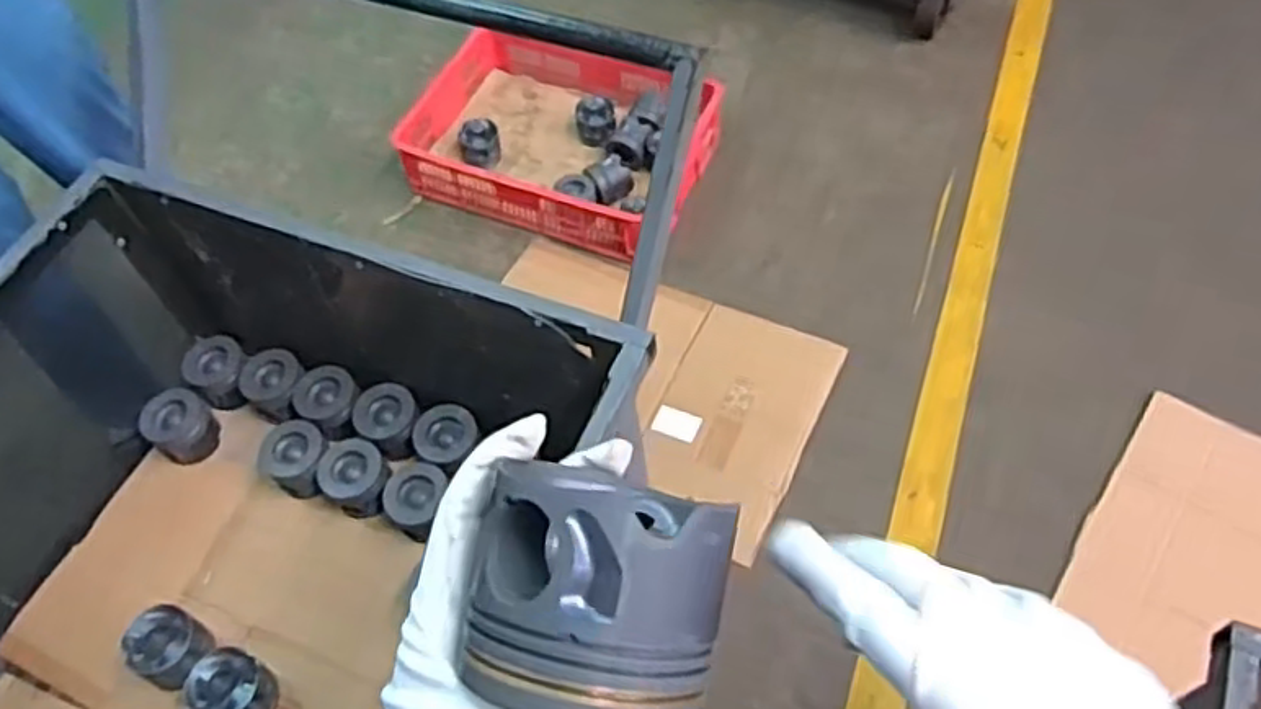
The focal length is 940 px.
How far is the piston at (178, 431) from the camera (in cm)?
139.0
